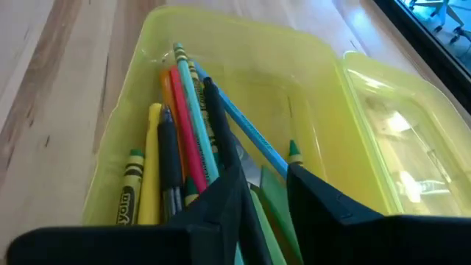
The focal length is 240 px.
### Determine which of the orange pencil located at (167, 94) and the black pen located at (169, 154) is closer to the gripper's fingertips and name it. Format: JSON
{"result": "black pen"}

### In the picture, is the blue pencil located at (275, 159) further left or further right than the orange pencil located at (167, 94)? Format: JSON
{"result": "right"}

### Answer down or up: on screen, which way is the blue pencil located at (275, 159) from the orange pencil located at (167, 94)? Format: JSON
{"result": "down"}

